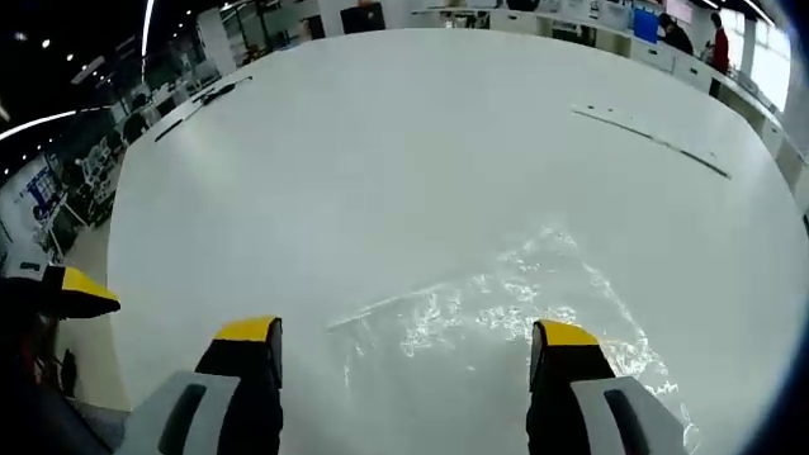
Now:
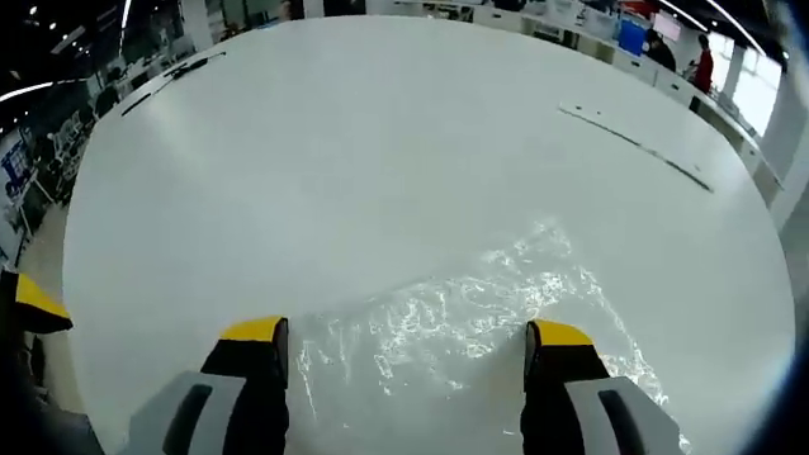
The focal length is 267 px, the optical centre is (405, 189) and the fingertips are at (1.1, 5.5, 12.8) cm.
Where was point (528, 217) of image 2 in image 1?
[537, 220]
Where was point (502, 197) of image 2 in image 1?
[514, 203]
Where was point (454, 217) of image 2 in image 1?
[468, 225]
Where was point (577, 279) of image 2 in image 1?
[584, 276]
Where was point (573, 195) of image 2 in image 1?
[582, 196]
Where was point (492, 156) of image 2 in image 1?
[505, 165]
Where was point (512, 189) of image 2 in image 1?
[523, 195]
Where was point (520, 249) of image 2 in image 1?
[529, 249]
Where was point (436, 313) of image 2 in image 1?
[449, 315]
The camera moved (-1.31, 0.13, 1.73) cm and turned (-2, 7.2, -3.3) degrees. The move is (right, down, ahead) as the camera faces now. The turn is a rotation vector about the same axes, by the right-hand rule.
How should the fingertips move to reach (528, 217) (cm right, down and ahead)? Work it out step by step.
Same point in image 1: (537, 220)
Lens distortion: too large to triangulate
Depth by eye ~ 17.4 cm
Right of the camera ~ 8.6 cm
Down from the camera ~ 2.0 cm
From the fingertips = (right, down, depth) - fingertips = (8.6, 2.0, 17.4) - (1.1, 5.5, 12.8) = (7.5, -3.5, 4.6) cm
If I closed now, would that point be between the fingertips? no
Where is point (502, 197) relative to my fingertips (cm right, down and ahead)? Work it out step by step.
Same point in image 1: (514, 203)
Lens distortion: small
Corrected for the turn = (514, 203) rotated by (2, -7.2, 3.3) degrees = (476, 198)
Shift in x = 476 - 502 = -26 px
Pixels from centre = 476 - 405 = 71 px
Depth = (focal length * move right - pixels from centre * move ahead) / shift = (267 * (-1.31) - 71 * 1.73) / (-26) = (-349.77 - 122.83) / (-26) = -472.6 / (-26) = 18.2 cm
Right of the camera ~ 6.9 cm
Down from the camera ~ 0.5 cm
From the fingertips = (right, down, depth) - fingertips = (6.9, 0.5, 18.2) - (1.1, 5.5, 12.8) = (5.8, -5.0, 5.4) cm
If I closed now, would that point be between the fingertips? no
